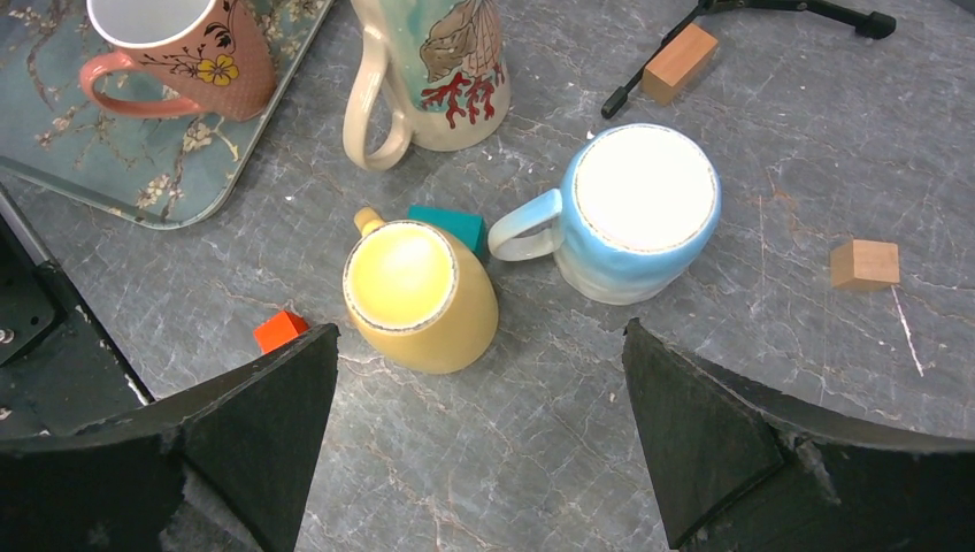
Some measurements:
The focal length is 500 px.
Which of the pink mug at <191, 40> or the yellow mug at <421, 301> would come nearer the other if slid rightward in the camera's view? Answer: the pink mug
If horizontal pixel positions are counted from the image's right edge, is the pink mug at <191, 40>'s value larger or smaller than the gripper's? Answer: larger
